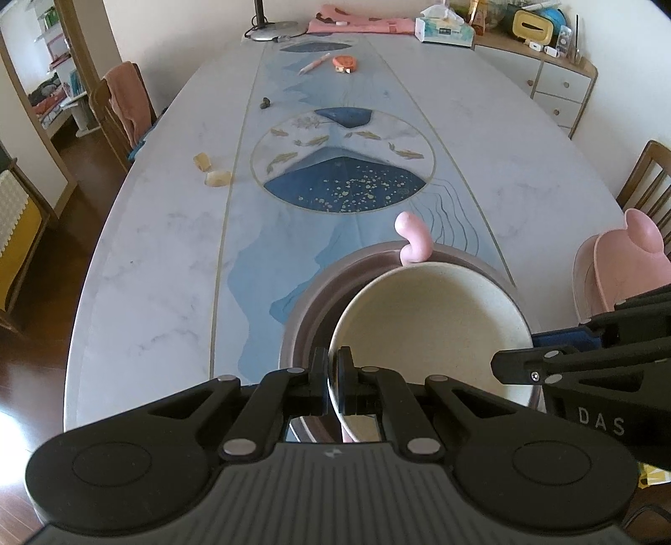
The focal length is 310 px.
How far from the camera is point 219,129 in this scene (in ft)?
1.479

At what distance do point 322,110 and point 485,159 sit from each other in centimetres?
26.9

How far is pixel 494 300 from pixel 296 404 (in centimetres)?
12.7

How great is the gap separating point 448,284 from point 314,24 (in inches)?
40.47

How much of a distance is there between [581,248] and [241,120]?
20.36 inches

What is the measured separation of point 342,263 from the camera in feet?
0.771

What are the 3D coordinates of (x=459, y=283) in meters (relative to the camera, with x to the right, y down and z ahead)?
(0.074, 0.002, 0.172)

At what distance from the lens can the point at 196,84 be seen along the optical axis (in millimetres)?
582

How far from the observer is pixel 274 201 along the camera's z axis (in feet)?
1.152

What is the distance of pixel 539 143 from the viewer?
42.1 centimetres

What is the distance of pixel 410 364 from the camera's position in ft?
0.585

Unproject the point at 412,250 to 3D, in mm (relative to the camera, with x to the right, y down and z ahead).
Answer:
(54, -20, 210)

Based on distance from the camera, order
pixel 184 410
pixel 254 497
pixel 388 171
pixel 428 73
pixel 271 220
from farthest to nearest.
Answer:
pixel 428 73
pixel 388 171
pixel 271 220
pixel 184 410
pixel 254 497

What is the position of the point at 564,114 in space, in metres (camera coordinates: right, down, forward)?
(0.948, -0.676, 0.888)

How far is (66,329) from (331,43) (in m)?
1.588

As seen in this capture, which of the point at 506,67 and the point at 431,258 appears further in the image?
the point at 506,67

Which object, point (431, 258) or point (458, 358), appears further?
point (431, 258)

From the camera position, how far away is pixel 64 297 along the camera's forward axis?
45.90 inches

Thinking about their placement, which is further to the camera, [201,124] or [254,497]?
[201,124]

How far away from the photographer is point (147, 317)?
0.914 ft

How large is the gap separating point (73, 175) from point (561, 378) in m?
2.856

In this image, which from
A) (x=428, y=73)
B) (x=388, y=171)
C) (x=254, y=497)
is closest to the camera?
(x=254, y=497)

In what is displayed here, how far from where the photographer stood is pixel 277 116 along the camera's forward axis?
0.458m
